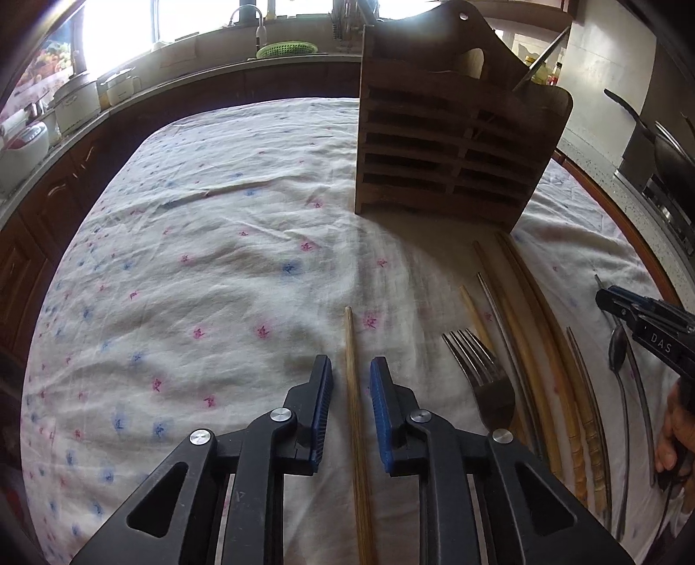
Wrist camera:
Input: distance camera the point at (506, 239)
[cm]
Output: about 20.4 cm
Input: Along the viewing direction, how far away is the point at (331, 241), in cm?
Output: about 18.9 cm
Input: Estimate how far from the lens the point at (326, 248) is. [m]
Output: about 0.185 m
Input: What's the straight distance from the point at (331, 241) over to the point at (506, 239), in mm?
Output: about 147 mm
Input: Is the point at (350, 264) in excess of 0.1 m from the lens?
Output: yep
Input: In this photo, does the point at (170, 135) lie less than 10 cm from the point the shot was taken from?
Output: nope
